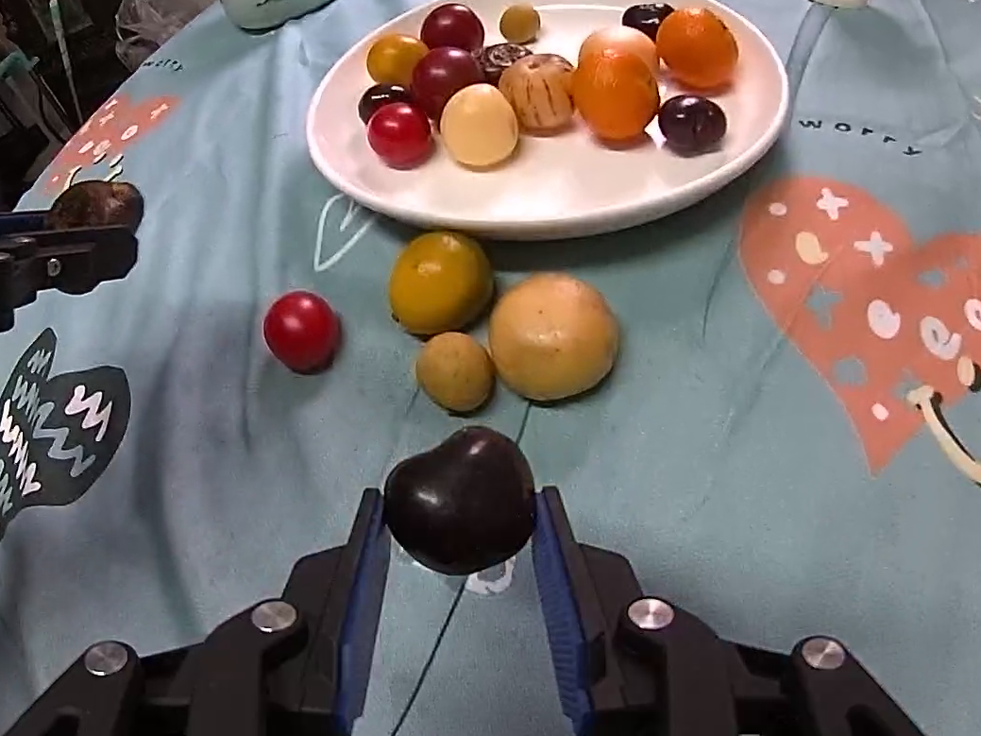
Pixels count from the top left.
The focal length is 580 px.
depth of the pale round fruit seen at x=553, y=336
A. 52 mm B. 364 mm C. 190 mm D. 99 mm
C
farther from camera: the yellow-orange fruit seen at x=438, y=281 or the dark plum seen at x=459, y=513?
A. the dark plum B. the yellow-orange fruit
B
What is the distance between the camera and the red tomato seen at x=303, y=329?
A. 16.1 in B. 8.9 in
B
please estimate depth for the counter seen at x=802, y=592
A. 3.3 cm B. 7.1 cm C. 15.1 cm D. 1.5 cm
C
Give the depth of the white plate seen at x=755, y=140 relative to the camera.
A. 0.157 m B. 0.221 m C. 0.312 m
B
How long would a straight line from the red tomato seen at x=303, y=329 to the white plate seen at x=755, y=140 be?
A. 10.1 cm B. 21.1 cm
B
